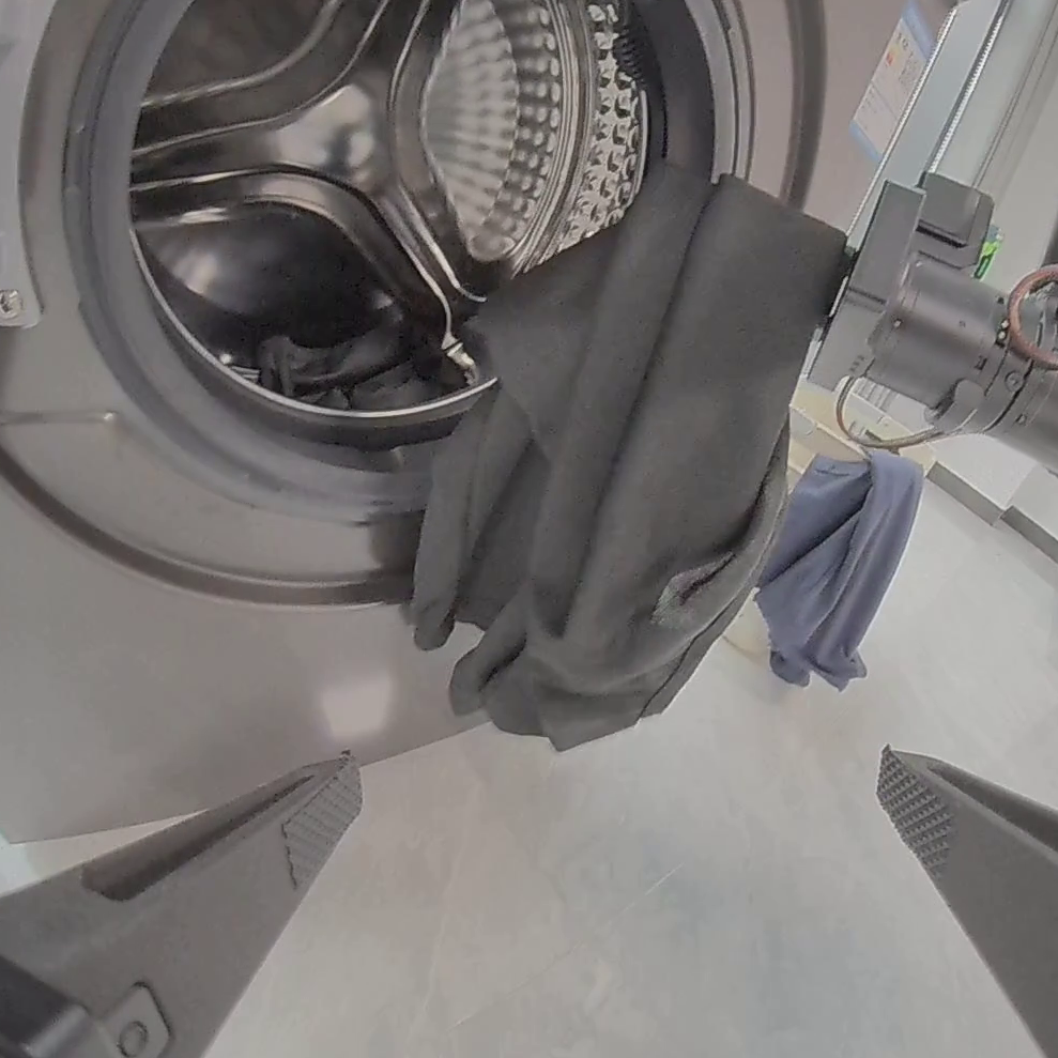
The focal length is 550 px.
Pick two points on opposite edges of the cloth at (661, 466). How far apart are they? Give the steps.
Physical size ≈ 15.8 cm
Edge pixels: (465, 417), (785, 498)
Size in the image = √((785 - 465)² + (498 - 417)²) = 330 px
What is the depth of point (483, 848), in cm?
40.7
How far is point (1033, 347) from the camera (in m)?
0.168
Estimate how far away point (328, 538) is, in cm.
29.2
